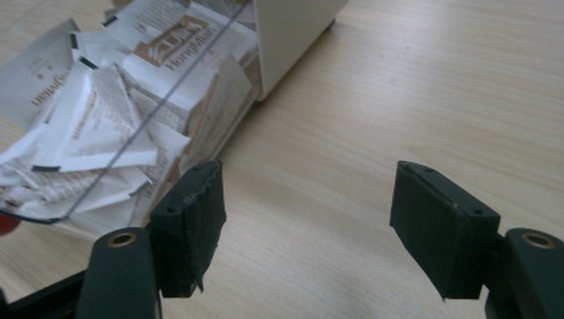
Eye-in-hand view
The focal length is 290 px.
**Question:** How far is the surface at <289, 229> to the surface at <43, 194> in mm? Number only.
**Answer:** 109

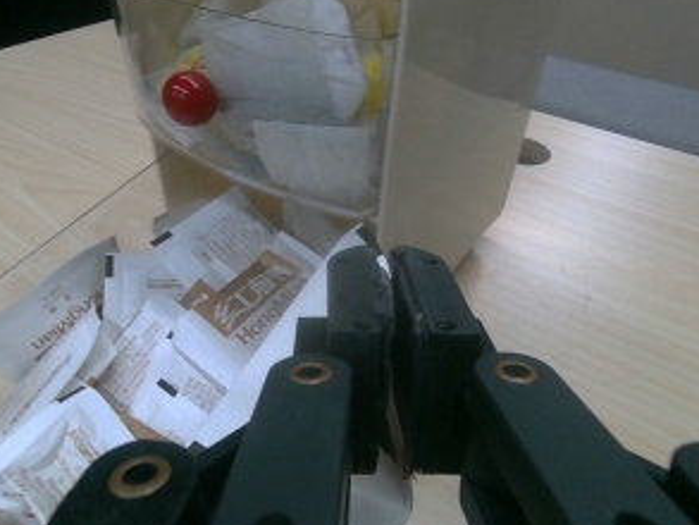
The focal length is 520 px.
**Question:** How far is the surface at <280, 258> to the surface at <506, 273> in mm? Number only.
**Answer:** 154

